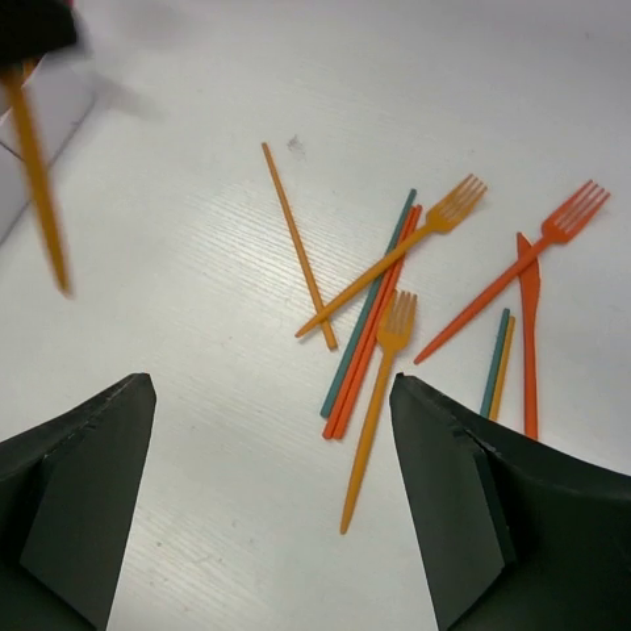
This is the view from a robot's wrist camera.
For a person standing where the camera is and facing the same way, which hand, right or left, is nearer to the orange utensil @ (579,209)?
Right.
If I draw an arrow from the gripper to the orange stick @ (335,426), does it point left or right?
Right.
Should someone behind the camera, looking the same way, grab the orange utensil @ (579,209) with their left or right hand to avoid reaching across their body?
Right.
